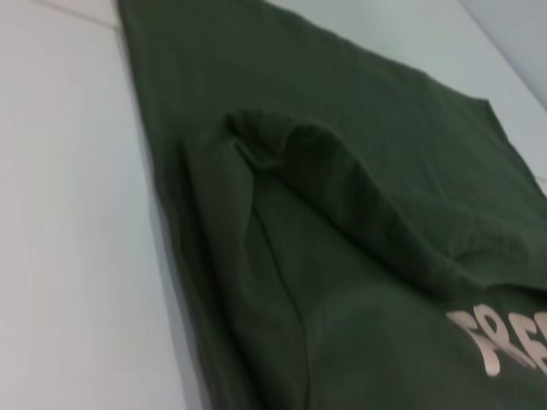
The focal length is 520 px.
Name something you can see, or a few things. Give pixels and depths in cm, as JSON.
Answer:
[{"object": "shirt", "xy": [342, 257], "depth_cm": 29.0}]

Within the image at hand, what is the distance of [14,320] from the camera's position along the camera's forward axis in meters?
0.17

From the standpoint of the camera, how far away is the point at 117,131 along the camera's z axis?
255 mm

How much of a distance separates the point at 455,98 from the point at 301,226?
1.304 ft

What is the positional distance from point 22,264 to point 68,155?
0.197 feet

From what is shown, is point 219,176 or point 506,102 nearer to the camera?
point 219,176

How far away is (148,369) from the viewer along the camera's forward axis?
189mm

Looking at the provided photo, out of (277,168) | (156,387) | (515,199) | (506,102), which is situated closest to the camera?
(156,387)

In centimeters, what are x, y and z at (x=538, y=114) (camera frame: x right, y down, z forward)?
(43.2, -15.0, 84.0)

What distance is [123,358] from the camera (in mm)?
186

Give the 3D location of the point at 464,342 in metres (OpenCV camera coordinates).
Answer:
(0.115, 0.079, 0.307)

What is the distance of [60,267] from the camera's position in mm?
194

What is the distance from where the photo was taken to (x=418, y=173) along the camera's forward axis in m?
0.42

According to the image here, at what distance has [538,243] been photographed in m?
0.48

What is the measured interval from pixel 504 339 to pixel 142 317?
0.25 metres

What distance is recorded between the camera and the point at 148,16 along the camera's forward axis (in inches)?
12.97

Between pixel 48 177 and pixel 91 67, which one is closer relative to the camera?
pixel 48 177

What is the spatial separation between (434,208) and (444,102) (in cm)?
21.9
